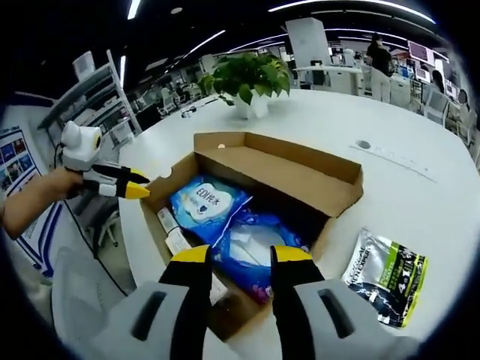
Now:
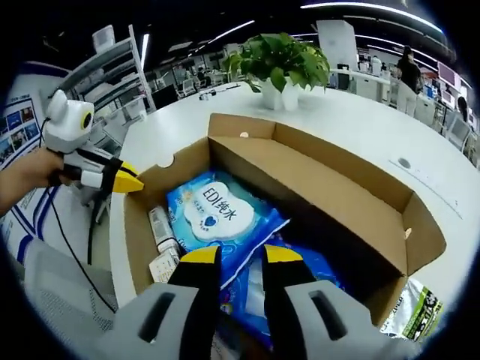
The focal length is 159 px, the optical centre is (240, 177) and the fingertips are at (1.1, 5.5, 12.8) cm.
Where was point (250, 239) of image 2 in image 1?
[229, 213]
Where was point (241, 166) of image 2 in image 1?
[221, 169]
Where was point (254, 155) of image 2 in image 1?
[230, 160]
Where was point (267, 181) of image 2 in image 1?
[240, 177]
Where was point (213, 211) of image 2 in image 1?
[204, 202]
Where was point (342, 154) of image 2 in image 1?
[298, 148]
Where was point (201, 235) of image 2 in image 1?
[198, 218]
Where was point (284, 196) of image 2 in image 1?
[253, 185]
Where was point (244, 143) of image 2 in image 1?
[221, 152]
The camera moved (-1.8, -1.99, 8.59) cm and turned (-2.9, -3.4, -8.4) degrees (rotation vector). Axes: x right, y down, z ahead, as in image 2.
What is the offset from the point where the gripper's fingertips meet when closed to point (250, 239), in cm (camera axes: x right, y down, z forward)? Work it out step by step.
Match in image 1: (229, 213)
Lens distortion: small
Corrected for the turn = (229, 213) rotated by (2.9, 3.4, 8.4) degrees = (234, 203)
Parallax in y = 203 − 239 = -36 px
Pixels from centre = 203 − 177 = 26 px
Depth = (focal length × move down − pixels from centre × move ahead) ÷ parallax = (159 × (-1.99) − 26 × 8.59) ÷ (-36) = (-316.41 − 223.34) ÷ (-36) = -539.75 ÷ (-36) = 15.0 cm
Right of the camera ≈ 0.9 cm
Down from the camera ≈ 6.3 cm
Offset = (right, down, depth) − fingertips = (0.9, 6.3, 15.0) − (1.1, 5.5, 12.8) = (-0.2, 0.8, 2.2) cm
If I closed now, would that point be between the fingertips? no
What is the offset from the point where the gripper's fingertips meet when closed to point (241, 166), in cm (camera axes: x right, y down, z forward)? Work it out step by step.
Match in image 1: (221, 169)
Lens distortion: too large to triangulate
Estimated depth ≈ 18.5 cm
Right of the camera = (x − centre x) × depth ÷ focal length = (241 − 240) × 18.5 ÷ 159 = 0.1 cm
Down from the camera = (y − centre y) × depth ÷ focal length = (166 − 177) × 18.5 ÷ 159 = -1.3 cm
Offset = (right, down, depth) − fingertips = (0.1, -1.3, 18.5) − (1.1, 5.5, 12.8) = (-1.0, -6.8, 5.7) cm
If I closed now, would that point be between the fingertips? no
